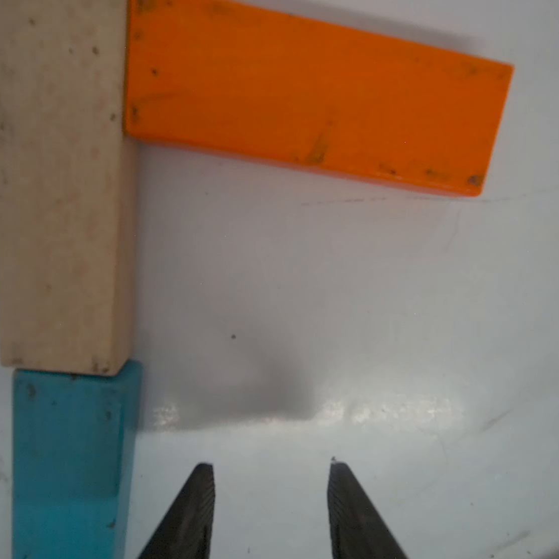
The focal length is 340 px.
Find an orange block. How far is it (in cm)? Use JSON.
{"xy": [317, 99], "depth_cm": 7.9}
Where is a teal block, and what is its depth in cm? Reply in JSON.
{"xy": [71, 485], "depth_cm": 9.6}
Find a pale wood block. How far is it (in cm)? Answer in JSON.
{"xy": [61, 182], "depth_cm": 7.8}
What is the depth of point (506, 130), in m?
0.095
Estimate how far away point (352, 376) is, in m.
0.109
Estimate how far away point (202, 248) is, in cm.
9.7
